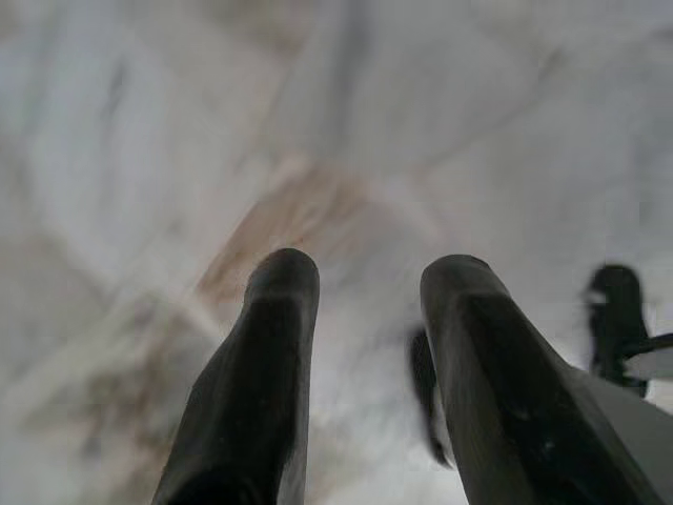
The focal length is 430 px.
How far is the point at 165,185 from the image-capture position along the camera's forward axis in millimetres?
657

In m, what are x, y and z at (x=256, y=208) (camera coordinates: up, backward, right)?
(0.066, -0.644, -0.123)

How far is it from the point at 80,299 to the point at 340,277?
0.403 m

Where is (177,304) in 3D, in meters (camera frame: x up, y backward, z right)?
(-0.078, -0.649, -0.244)

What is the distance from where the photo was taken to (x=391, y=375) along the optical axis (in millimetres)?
625

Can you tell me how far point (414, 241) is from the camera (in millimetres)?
628

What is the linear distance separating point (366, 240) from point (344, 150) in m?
0.137

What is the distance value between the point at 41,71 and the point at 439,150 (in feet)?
2.536

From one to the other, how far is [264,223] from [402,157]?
227 millimetres

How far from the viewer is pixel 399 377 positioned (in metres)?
0.624

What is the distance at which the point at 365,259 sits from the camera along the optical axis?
0.632 meters

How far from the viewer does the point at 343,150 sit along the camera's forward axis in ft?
2.087

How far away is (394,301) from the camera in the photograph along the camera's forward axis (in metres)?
0.628

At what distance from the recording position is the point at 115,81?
2.468 feet

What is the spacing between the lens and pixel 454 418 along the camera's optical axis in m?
0.080

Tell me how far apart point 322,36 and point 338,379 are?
51.4 cm

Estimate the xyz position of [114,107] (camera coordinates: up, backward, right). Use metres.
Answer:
(0.249, -0.729, -0.383)

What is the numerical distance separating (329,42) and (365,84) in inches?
3.40
